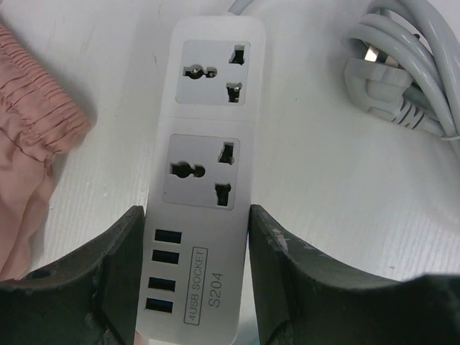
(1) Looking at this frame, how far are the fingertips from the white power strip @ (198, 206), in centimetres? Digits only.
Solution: 1.8
